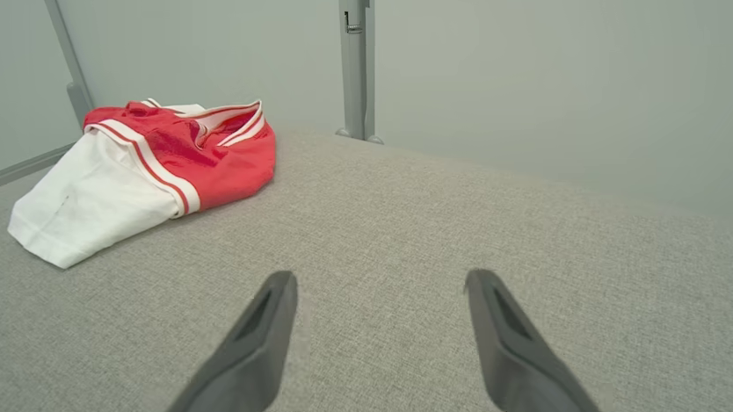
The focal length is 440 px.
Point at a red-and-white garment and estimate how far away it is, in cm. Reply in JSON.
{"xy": [161, 162], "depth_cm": 36.2}
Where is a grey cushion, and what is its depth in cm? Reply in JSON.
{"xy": [4, 365], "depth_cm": 24.5}
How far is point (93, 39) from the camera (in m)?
1.079
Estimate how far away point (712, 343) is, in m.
0.226
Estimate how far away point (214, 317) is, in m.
0.251
